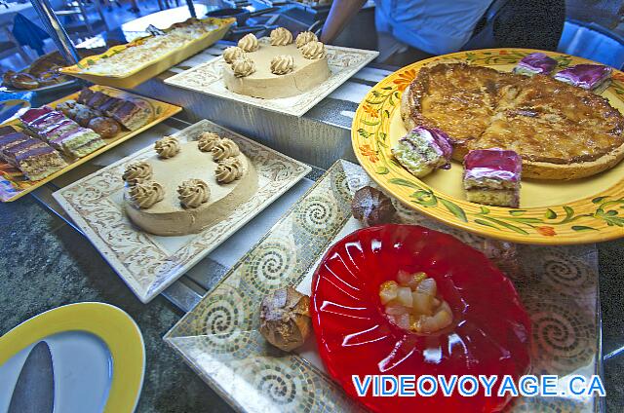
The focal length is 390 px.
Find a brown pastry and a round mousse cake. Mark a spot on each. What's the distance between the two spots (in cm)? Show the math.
Brown pastry: pixel (286, 319), depth: about 39.5 cm
Round mousse cake: pixel (187, 185), depth: about 55.7 cm
Offset in the image plane: about 21.2 cm
Depth offset = 55.7 - 39.5 = 16.2 cm
Straight-line distance = sqrt(offset in the image plane^2 + depth offset^2) = sqrt(21.2^2 + 16.2^2) = 26.7 cm
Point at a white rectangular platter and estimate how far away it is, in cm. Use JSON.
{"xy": [157, 250], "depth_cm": 53.4}
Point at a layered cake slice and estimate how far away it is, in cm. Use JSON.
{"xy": [62, 131], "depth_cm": 72.4}
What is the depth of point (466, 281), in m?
0.402
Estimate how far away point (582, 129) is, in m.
0.476
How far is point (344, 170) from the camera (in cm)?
57.9
